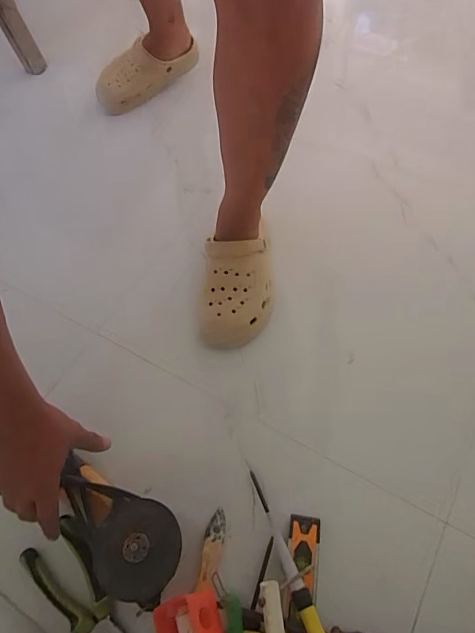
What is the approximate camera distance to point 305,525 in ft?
1.789

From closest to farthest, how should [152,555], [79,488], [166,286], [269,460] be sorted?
[152,555] < [79,488] < [269,460] < [166,286]

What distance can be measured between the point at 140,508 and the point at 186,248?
52.0 centimetres

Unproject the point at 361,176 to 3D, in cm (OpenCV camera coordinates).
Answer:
(26.9, -30.5, 91.2)

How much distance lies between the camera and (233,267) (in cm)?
69.5

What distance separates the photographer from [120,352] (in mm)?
808

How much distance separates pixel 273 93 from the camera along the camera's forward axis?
1.460 feet

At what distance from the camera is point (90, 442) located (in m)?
0.511

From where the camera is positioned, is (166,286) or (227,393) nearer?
(227,393)

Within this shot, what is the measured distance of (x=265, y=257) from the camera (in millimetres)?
733

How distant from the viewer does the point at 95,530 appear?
1.622 ft

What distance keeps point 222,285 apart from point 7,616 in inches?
19.90

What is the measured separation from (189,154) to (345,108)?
0.369 meters

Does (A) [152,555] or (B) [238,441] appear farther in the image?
(B) [238,441]

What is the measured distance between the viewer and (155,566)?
462mm

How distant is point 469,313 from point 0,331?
2.301ft

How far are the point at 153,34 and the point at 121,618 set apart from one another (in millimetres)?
1073

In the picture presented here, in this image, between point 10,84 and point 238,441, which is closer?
point 238,441

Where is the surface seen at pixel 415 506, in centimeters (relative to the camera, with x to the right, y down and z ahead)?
(23.8, 25.5, 56.1)

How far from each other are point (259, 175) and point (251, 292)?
0.656ft

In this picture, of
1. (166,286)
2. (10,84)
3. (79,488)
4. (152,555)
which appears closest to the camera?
(152,555)

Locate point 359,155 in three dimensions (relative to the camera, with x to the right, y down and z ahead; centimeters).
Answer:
(26.7, -35.1, 91.4)

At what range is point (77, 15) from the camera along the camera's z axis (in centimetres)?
148.0
